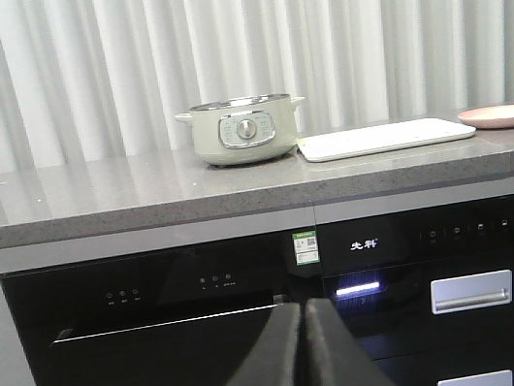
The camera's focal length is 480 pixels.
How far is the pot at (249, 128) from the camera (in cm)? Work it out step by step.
True size ≈ 23.1 cm
Edges: (193, 138), (295, 121)
Apparent size = √((295 − 193)² + (138 − 121)²) = 103 px
Distance = focal length × true size / apparent size = 480 × 23.1 / 103 = 107.7 cm
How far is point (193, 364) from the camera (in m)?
0.956
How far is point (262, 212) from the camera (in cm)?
87.9
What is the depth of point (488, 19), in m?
1.426
